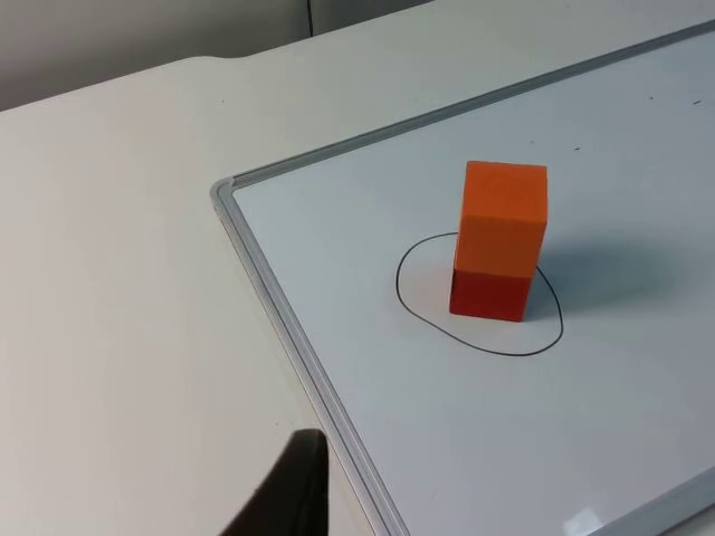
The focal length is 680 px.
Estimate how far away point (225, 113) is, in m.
0.67
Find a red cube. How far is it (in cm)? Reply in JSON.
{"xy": [492, 293], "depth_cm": 45.1}
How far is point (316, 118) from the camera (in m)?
0.65
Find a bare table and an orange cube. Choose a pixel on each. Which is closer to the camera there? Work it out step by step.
Bare table: pixel (124, 314), depth ≈ 50.1 cm
Orange cube: pixel (503, 218), depth ≈ 39.9 cm
Compare the depths: 39.9 < 50.1
Closer to the camera: orange cube
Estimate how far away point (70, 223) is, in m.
0.57
